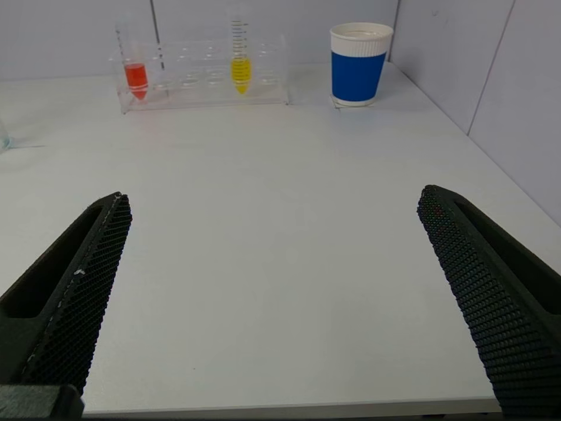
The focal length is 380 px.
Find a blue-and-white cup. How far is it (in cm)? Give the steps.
Location: (361, 39)
Edge pixels: (331, 64), (383, 64)
Size in the image = 383 - 331 = 52 px
Real size ≈ 6.4 cm
Distance from the camera = focal length × real size / size in the image = 380 × 6.4 / 52 = 46.8 cm
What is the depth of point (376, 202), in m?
0.355
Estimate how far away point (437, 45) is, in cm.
50.6
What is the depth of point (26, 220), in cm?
35.9
